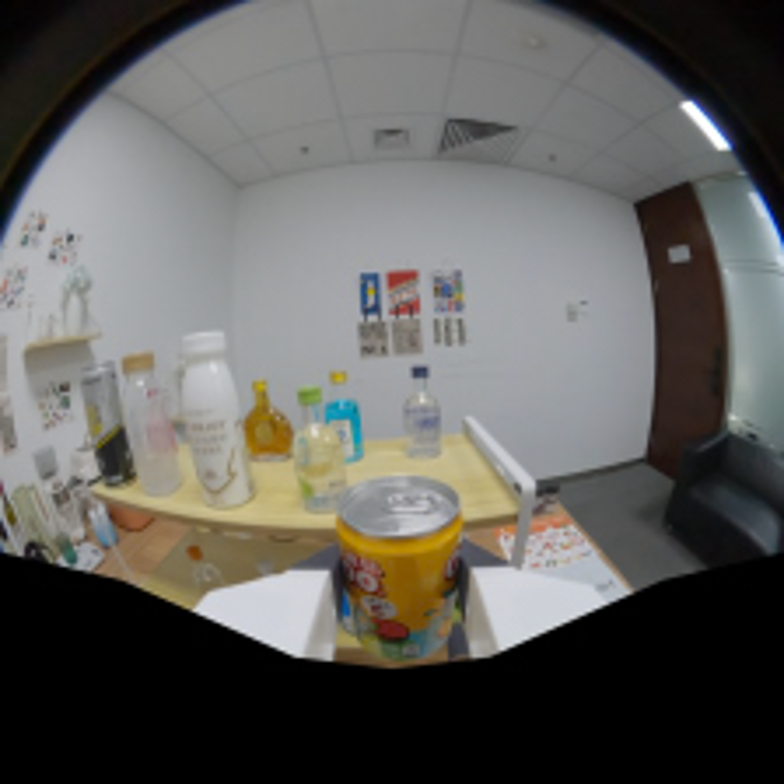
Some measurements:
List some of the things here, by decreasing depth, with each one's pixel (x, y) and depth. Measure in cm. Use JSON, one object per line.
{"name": "wall poster", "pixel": [449, 299], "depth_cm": 194.5}
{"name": "wall poster", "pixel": [404, 288], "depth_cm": 193.6}
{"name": "amber glass bottle", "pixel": [267, 432], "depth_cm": 32.6}
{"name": "clear plastic bottle", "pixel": [341, 407], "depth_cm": 31.4}
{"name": "clear plastic bottle", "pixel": [421, 418], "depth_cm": 31.3}
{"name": "clear plastic bottle", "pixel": [208, 579], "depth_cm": 24.6}
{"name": "clear plastic bottle", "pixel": [152, 439], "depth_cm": 22.2}
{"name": "clear bottle green cap", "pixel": [313, 393], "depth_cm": 21.7}
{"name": "clear plastic bottle", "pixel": [320, 470], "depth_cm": 21.5}
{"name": "white plastic bottle", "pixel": [215, 439], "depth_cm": 21.1}

